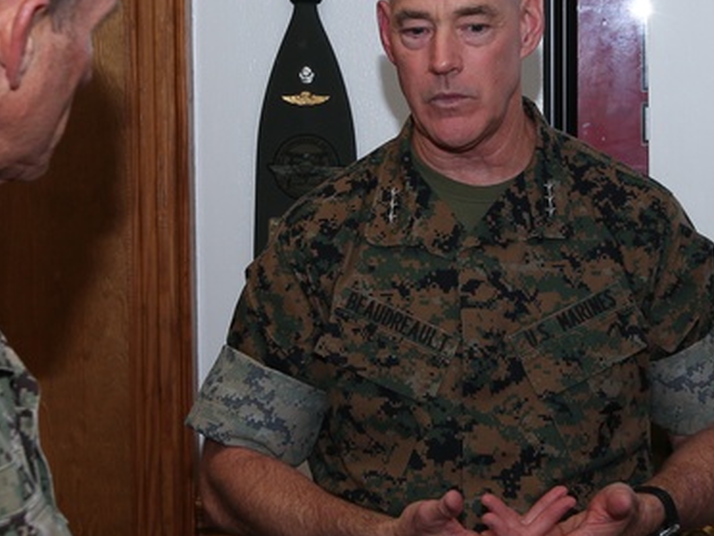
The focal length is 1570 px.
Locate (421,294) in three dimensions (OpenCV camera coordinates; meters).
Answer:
(0.07, 0.03, 1.84)

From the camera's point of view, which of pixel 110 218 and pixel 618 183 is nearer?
pixel 618 183

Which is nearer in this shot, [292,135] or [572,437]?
[572,437]

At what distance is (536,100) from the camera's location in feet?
7.71

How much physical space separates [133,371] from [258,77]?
0.46 metres

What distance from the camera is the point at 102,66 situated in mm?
2450

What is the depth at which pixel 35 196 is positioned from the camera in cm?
243

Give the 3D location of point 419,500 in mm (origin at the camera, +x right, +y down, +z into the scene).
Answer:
(70, 263, 1771)

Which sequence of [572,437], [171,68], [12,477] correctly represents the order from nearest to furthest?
[12,477]
[572,437]
[171,68]

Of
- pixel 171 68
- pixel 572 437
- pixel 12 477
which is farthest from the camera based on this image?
pixel 171 68

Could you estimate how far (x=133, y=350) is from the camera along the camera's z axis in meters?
2.27

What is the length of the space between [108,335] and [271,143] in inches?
17.0

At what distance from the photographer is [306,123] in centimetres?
227

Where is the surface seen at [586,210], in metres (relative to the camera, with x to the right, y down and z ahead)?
(0.27, -0.07, 1.90)

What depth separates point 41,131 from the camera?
1.11 metres

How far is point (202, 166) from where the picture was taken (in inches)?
91.2

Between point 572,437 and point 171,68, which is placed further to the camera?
point 171,68

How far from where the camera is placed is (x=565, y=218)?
1.88 metres

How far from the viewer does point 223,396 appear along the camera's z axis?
1886 millimetres

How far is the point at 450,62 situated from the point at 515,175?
0.56 ft

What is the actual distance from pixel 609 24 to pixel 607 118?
135 millimetres

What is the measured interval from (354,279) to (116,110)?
0.70 metres

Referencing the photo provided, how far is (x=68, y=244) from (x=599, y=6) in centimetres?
87
